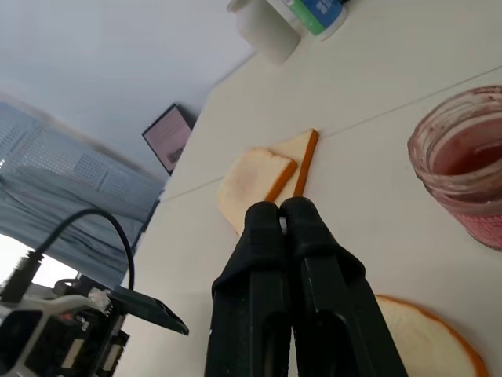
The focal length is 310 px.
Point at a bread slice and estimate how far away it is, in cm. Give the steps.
Pixel: (255, 180)
Opposite edges: (227, 218), (274, 155)
Apparent size = √((274 - 227)² + (218 - 155)²) = 79 px
True size ≈ 10.1 cm
Depth = focal length × true size / apparent size = 310 × 10.1 / 79 = 39.6 cm
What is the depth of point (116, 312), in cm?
23.8
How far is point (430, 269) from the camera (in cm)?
19.9
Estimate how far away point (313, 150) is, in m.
0.365
